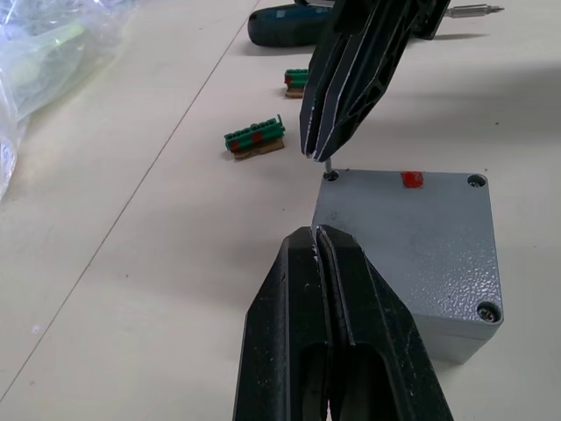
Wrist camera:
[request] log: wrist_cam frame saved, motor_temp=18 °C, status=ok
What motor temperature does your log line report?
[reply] The log line reports a motor temperature of 18 °C.
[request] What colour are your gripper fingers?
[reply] My gripper fingers are black.
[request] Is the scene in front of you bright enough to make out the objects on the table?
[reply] Yes, the scene is brightly lit and the objects on the table are easy to make out.
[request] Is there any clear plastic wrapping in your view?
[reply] Yes, at the upper left.
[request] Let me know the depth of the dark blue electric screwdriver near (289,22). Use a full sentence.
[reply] Relative to the camera, the dark blue electric screwdriver near (289,22) sits at a depth of 34.0 cm.
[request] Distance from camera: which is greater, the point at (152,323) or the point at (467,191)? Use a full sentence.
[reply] Between the point at (152,323) and the point at (467,191), the one lying at greater depth is the point at (152,323).
